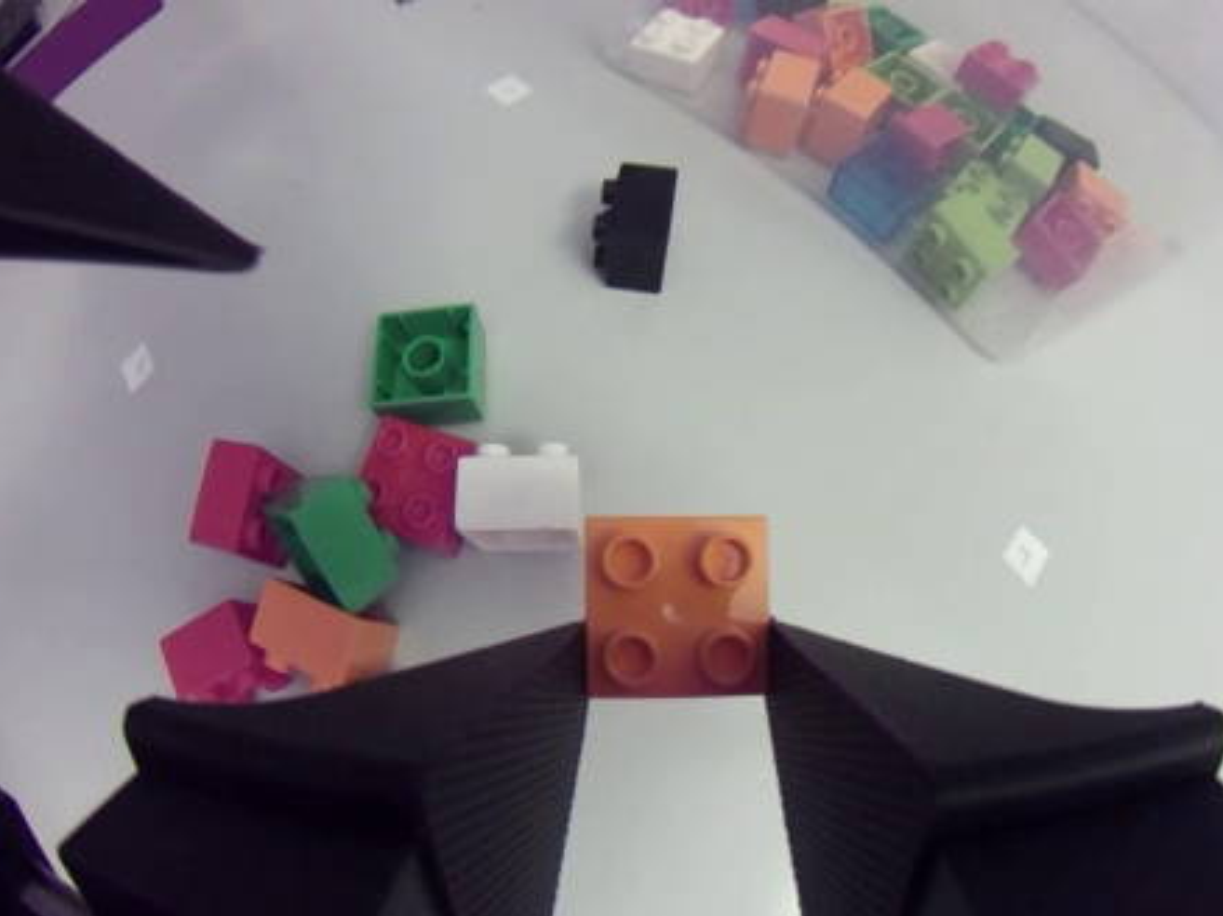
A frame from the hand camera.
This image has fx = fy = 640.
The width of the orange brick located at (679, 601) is 3 centimeters.
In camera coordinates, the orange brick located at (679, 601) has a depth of 10 centimeters.
